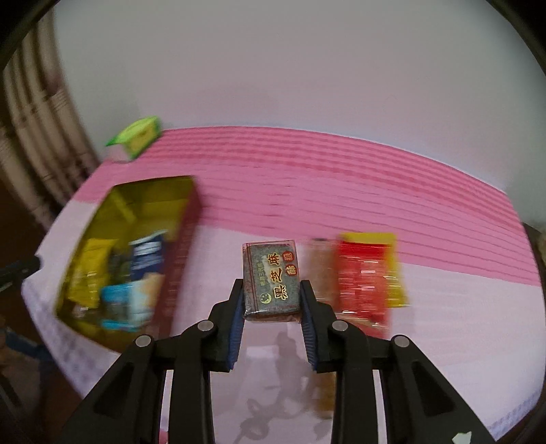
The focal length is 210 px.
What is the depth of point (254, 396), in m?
0.151
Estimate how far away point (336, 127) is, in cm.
40.5
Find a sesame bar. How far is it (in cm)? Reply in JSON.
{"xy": [271, 282], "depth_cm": 10.9}
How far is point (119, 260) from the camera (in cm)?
22.4
